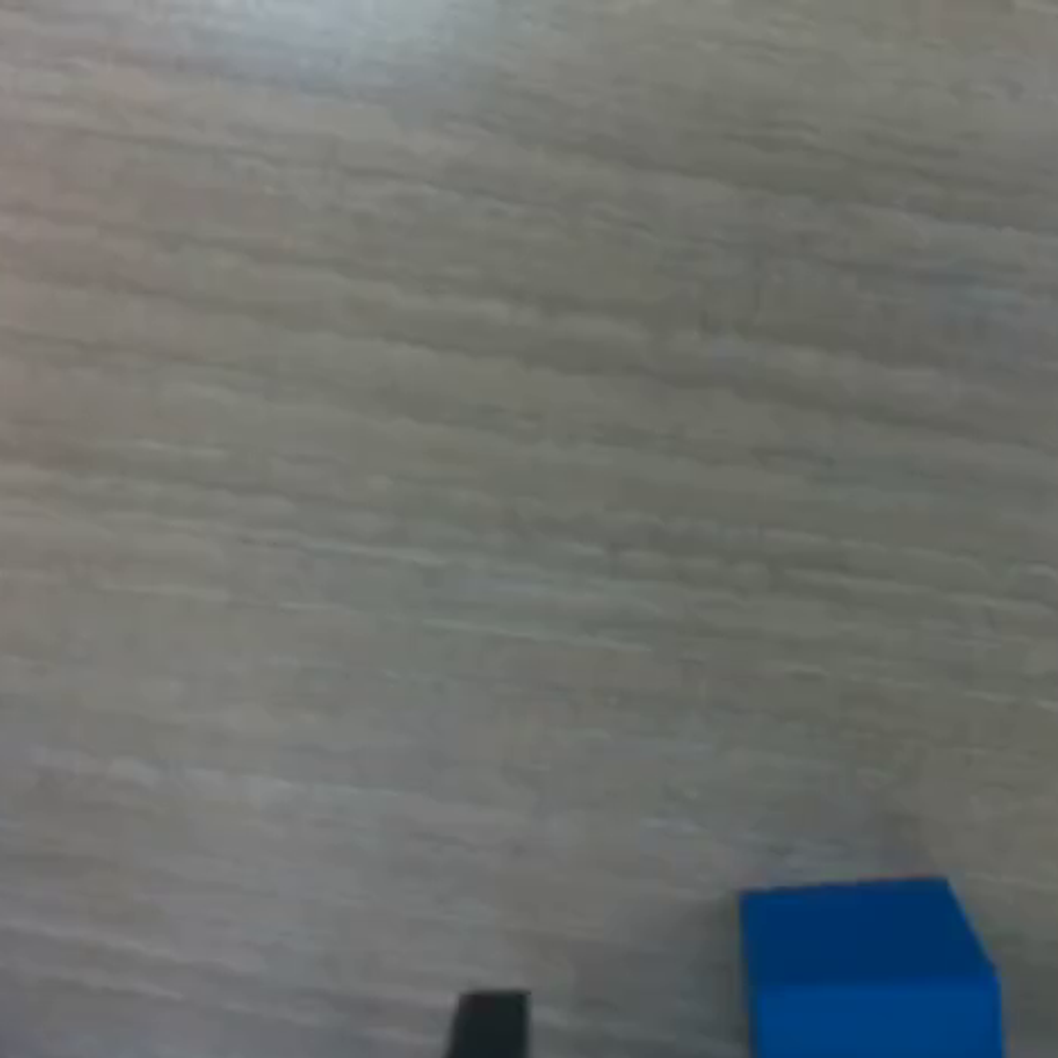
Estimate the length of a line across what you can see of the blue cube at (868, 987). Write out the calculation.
Actual size ≈ 2.6 cm
Endpoints: (748, 995), (996, 979)
Size in the image = √((996 − 748)² + (995 − 979)²) = 249 px
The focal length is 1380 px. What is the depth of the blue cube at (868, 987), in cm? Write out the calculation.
Depth = focal length × actual size ÷ size in the image = 1380 × 2.6 ÷ 249 = 14.4 cm
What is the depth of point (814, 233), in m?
0.157
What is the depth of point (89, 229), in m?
0.155
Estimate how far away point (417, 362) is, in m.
0.158
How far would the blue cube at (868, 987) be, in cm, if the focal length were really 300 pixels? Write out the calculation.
Depth = focal length × actual size ÷ size in the image = 300 × 2.6 ÷ 249 = 3.1 cm
